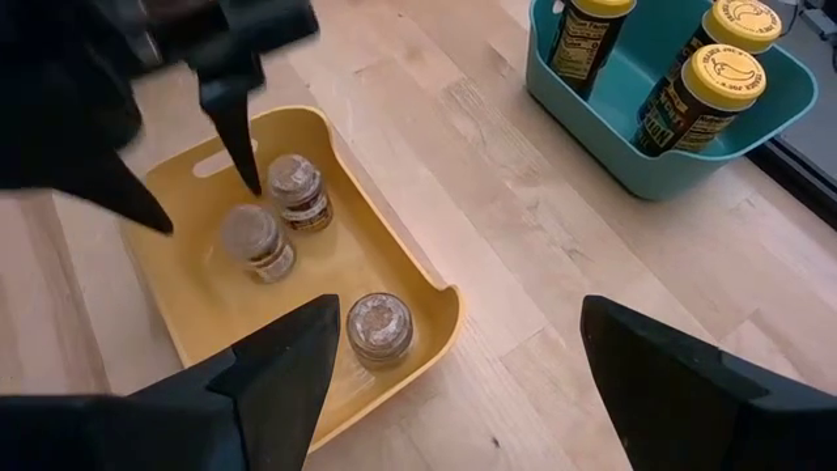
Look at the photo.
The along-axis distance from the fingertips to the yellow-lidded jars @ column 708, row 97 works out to 0.193 metres.
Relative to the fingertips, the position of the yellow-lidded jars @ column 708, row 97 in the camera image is higher.
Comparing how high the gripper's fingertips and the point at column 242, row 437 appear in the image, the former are higher.
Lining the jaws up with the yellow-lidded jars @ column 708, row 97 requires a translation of 0.175 metres to the right and 0.045 metres up.
